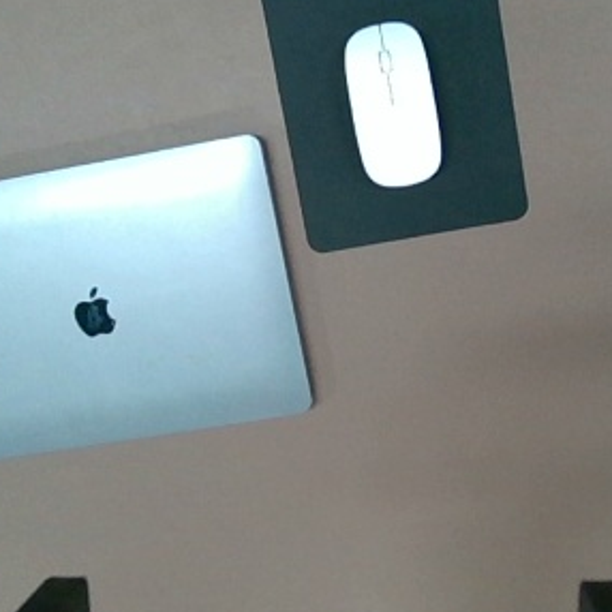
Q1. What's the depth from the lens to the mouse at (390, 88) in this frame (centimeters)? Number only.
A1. 58

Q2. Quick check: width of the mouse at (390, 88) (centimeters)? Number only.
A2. 6

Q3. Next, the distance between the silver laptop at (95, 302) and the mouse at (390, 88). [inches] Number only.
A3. 11

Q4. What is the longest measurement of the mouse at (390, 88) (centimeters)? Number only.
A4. 11

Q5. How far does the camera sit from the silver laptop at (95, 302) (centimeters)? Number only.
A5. 62

